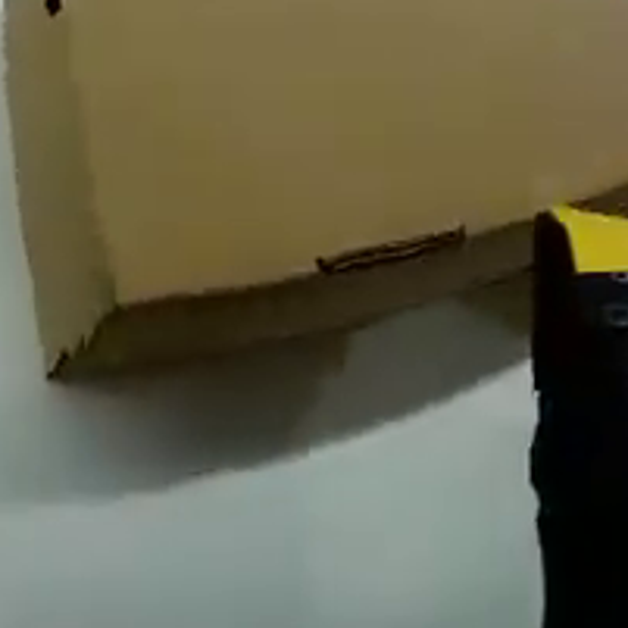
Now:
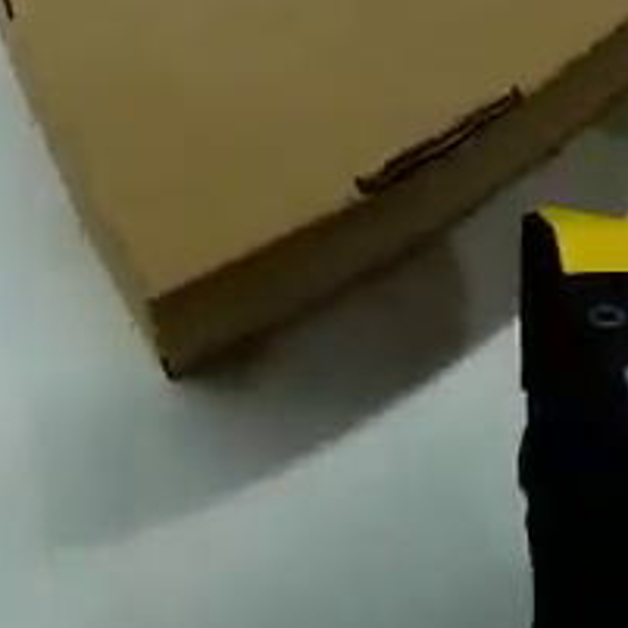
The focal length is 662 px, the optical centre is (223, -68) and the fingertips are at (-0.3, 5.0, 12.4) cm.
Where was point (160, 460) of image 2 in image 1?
[33, 451]
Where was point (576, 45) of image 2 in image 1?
[520, 216]
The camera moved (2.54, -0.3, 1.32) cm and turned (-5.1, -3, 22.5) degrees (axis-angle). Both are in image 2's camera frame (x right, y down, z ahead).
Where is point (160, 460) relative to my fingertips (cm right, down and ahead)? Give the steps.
Match in image 1: (33, 451)
Lens distortion: too large to triangulate
Depth by eye ≈ 13.1 cm
Right of the camera ≈ -1.6 cm
Down from the camera ≈ 13.7 cm
From the fingertips = (right, down, depth) - fingertips = (-1.6, 13.7, 13.1) - (-0.3, 5.0, 12.4) = (-1.3, 8.7, 0.7) cm
Would closing now pinch that exact spot? no
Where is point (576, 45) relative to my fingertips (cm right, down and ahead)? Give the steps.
Match in image 1: (520, 216)
Lens distortion: too large to triangulate
Depth by eye ≈ 13.0 cm
Right of the camera ≈ 7.8 cm
Down from the camera ≈ 2.5 cm
From the fingertips = (right, down, depth) - fingertips = (7.8, 2.5, 13.0) - (-0.3, 5.0, 12.4) = (8.1, -2.5, 0.6) cm
Would closing now pinch that exact spot? no
